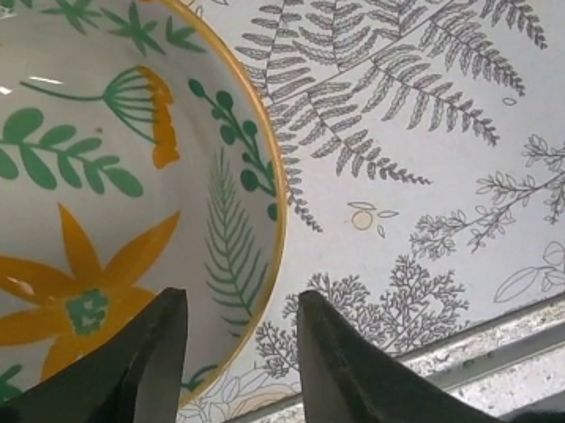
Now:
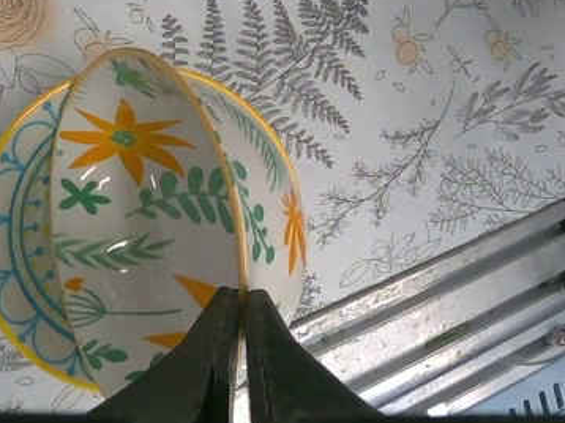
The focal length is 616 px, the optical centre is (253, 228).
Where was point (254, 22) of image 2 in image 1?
out of view
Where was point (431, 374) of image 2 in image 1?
out of view
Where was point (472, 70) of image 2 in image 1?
out of view
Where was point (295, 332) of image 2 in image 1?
[431, 357]
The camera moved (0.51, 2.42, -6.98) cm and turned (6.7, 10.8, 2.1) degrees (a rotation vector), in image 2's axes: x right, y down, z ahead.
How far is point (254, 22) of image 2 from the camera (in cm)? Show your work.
Same point in image 1: out of view, so can't triangulate
Depth by eye: about 28.7 cm
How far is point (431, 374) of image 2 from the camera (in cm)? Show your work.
Same point in image 1: out of view, so can't triangulate
Depth by eye: about 33.7 cm
